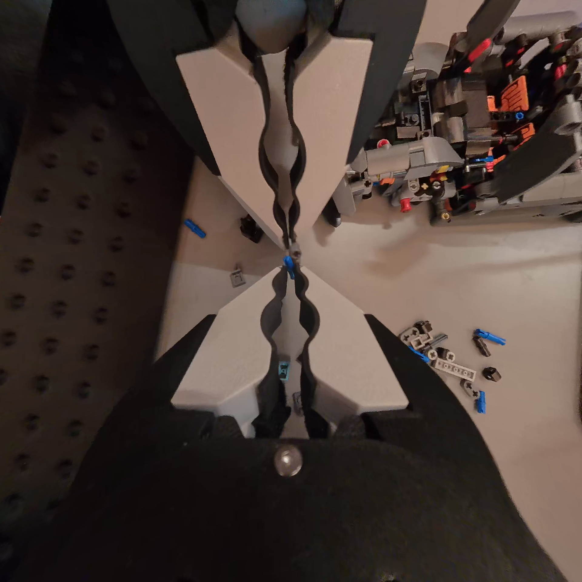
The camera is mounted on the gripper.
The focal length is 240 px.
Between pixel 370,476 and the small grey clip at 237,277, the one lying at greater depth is the small grey clip at 237,277.
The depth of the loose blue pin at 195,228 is 168 mm.
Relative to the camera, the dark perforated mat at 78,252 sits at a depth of 146 mm.
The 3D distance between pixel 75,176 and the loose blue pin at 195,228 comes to 73 mm.
